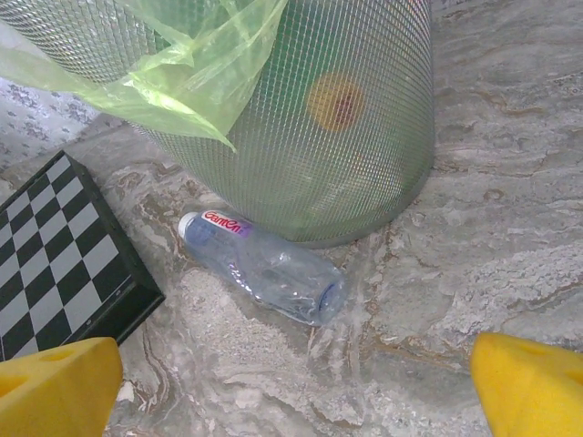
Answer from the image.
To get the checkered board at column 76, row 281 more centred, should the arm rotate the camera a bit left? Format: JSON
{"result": "yes"}
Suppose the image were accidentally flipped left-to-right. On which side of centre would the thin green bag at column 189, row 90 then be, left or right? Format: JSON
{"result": "right"}
